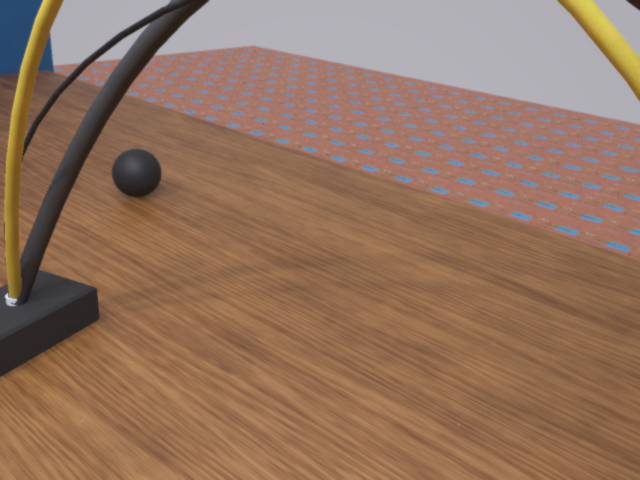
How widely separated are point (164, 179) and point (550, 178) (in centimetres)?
287.2

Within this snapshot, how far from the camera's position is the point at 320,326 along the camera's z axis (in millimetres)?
554

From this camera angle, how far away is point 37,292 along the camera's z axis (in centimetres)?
52.5

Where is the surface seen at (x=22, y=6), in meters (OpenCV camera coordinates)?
(-0.531, -0.417, 1.347)

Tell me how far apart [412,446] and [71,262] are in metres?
0.350

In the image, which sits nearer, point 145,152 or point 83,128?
point 83,128

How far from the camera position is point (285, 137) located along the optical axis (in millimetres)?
3916

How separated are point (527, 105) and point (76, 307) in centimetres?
470.1

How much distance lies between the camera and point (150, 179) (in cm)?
77.1

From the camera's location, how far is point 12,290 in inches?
19.64

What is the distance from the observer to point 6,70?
136.1 centimetres

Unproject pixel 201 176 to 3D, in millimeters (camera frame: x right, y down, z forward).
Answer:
(-136, -73, 867)

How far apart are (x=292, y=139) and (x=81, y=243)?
3251mm

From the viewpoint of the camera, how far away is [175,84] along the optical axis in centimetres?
505.5

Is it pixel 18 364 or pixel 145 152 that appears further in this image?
pixel 145 152

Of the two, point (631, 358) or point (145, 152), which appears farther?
point (145, 152)

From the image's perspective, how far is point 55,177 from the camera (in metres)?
0.485
